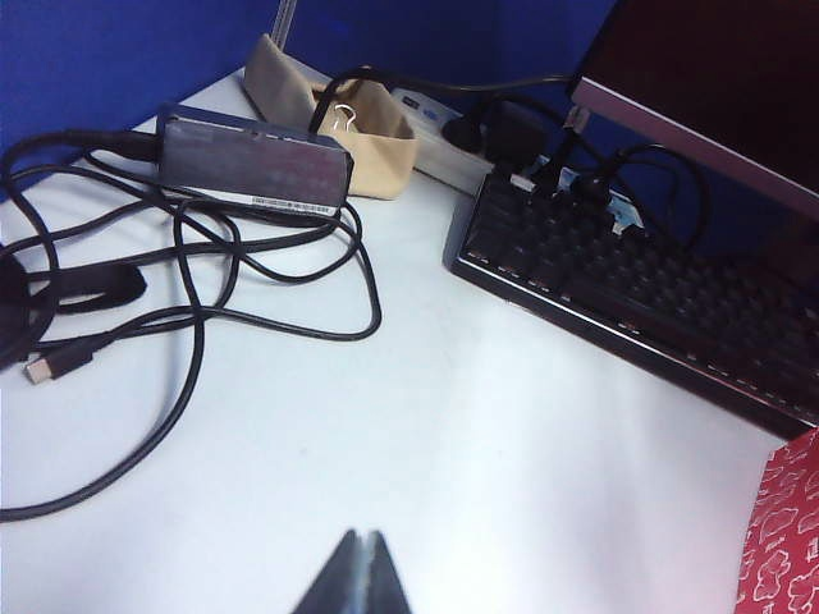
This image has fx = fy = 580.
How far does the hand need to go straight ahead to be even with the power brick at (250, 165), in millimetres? 272 millimetres.
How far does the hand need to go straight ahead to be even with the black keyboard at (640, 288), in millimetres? 326 millimetres.
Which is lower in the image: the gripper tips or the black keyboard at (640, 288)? The gripper tips.
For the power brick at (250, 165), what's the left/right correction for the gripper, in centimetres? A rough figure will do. 9 centimetres left.
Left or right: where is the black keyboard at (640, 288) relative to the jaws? Right.
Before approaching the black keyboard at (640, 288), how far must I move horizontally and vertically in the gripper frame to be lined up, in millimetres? 171 millimetres right, 119 millimetres down.
